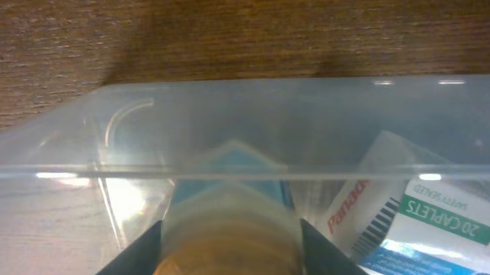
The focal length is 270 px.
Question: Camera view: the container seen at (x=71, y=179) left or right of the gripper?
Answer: left

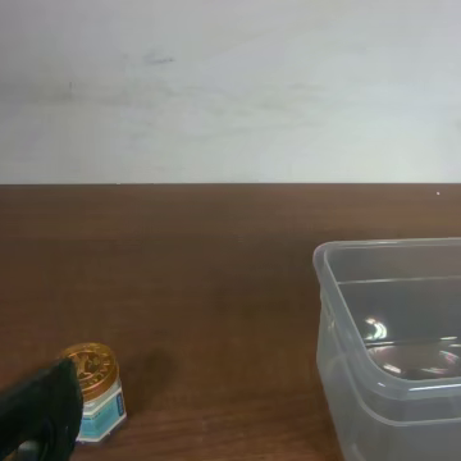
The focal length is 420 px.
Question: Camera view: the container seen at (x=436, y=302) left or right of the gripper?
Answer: right

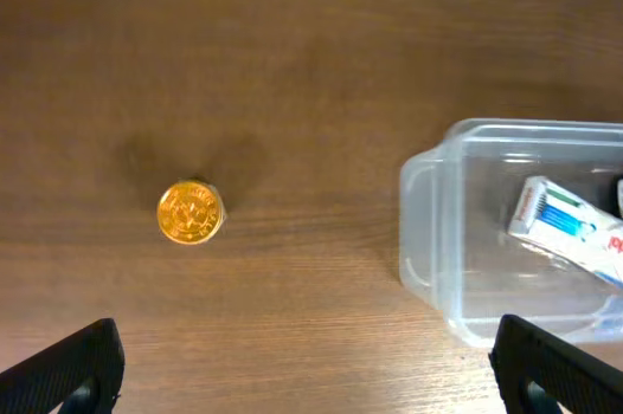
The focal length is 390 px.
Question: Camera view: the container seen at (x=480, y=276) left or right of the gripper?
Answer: right

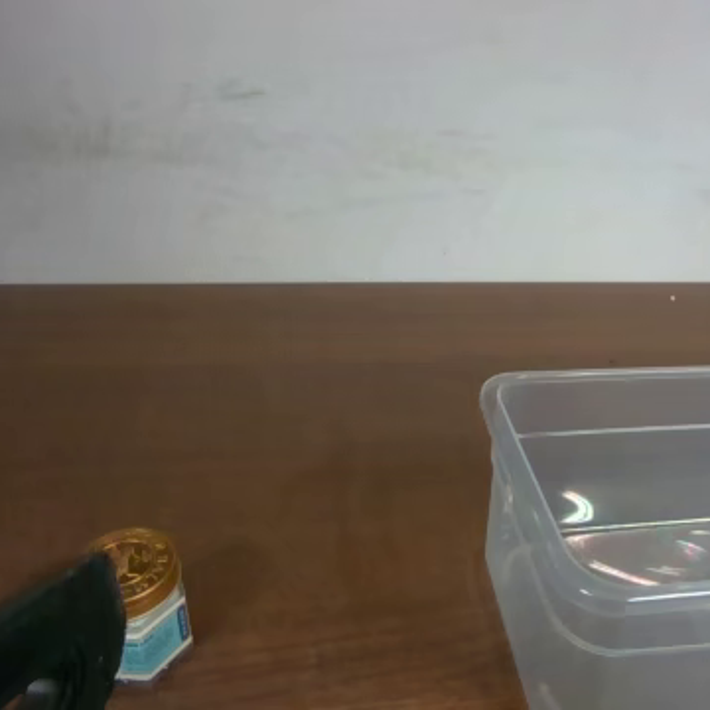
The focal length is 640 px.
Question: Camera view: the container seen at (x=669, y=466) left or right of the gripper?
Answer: right

